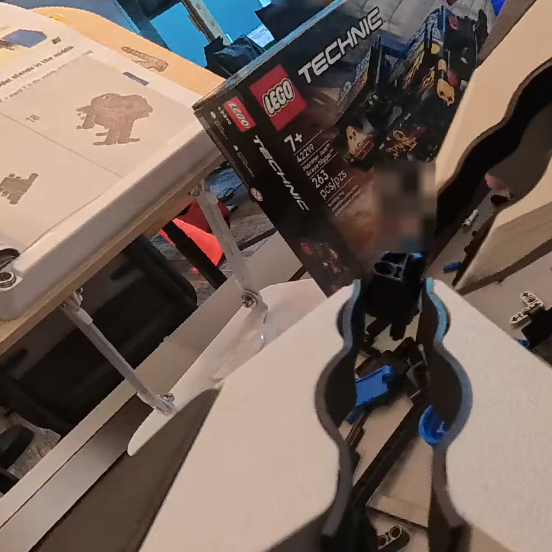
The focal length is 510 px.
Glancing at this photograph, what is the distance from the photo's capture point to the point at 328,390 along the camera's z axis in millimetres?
95

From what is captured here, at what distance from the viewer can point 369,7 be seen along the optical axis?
1.252 feet

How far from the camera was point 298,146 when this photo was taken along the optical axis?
0.35 meters

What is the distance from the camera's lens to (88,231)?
37.3 cm

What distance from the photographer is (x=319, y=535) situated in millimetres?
65

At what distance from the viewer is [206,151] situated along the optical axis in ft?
1.43

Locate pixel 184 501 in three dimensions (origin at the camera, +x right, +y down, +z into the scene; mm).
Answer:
(-12, 33, 74)

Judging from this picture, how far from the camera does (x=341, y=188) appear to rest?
37.0 centimetres

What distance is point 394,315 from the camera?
142 mm

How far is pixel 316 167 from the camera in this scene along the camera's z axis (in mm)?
361
